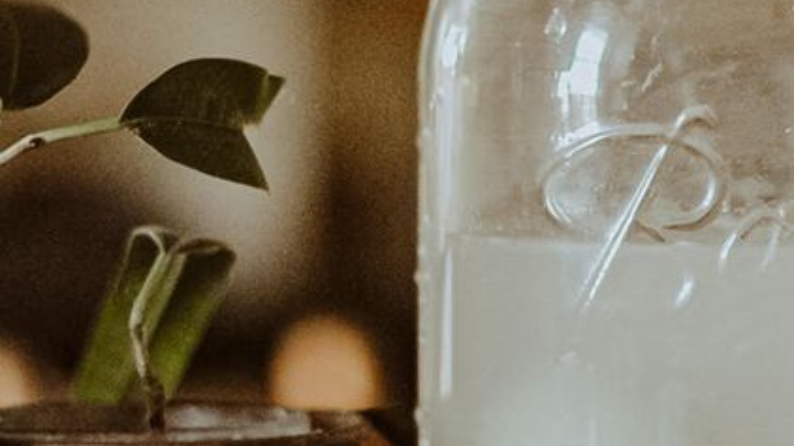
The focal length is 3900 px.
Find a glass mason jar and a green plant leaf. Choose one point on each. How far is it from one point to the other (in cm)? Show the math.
Glass mason jar: at (721, 311), depth ≈ 69.6 cm
Green plant leaf: at (153, 317), depth ≈ 70.4 cm
Gap in the image plane ≈ 10.3 cm
Depth gap = 70.4 − 69.6 = 0.8 cm
Distance = √(gap in the image plane² + depth gap²) = √(10.3² + 0.8²) = 10.3 cm
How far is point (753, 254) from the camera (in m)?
0.70
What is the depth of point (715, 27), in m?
0.70
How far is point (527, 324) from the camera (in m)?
0.71
